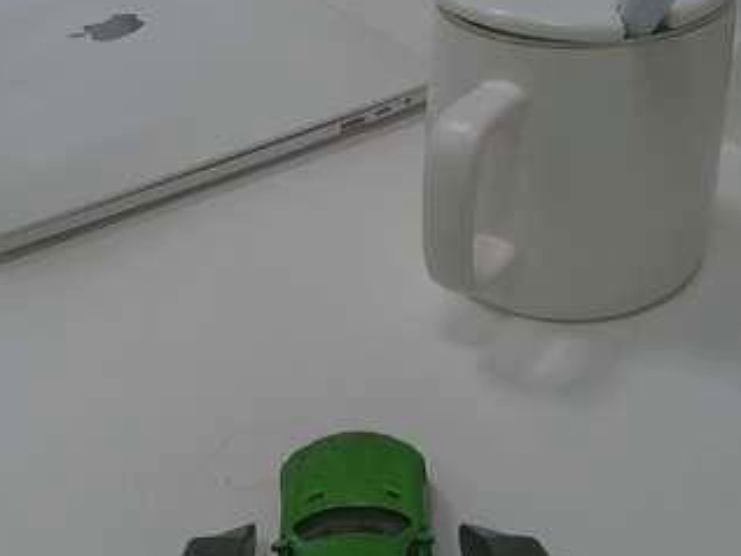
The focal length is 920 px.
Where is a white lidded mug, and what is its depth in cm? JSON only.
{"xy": [583, 120], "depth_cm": 23.4}
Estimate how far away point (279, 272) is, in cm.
31.1
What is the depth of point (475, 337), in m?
0.276
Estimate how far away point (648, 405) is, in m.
0.248
